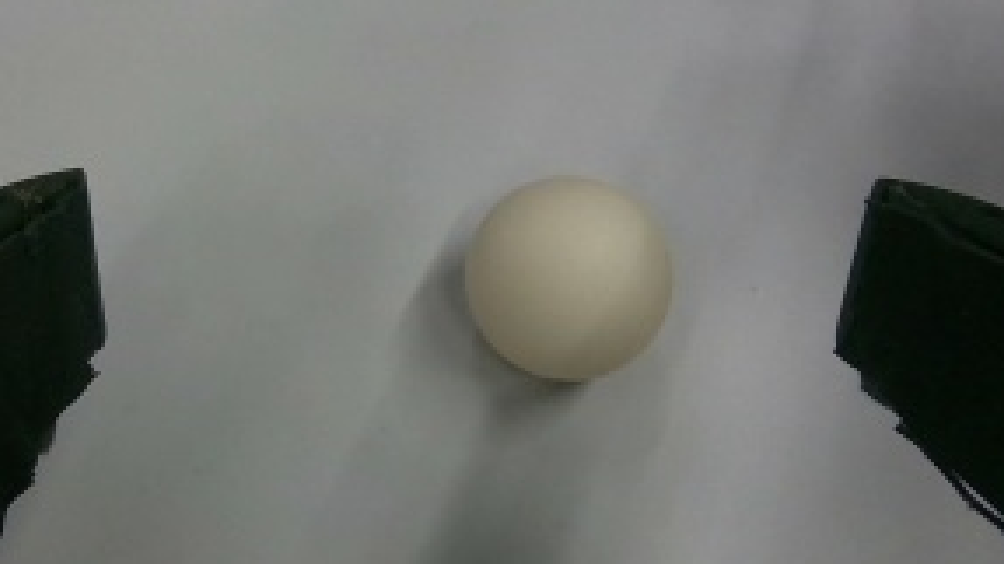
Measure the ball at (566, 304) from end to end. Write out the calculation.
Actual size ≈ 3.9 cm
Edge pixels: (566, 176), (566, 383)
Size in the image = 383 - 176 = 207 px
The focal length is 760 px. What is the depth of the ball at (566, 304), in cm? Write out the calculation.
Distance from the camera = focal length · actual size / size in the image = 760 · 3.9 / 207 = 14.3 cm
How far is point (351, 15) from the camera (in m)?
0.22
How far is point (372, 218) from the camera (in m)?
0.18
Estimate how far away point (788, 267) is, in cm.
17.7
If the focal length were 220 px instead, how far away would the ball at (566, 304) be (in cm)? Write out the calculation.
Distance from the camera = focal length · actual size / size in the image = 220 · 3.9 / 207 = 4.1 cm
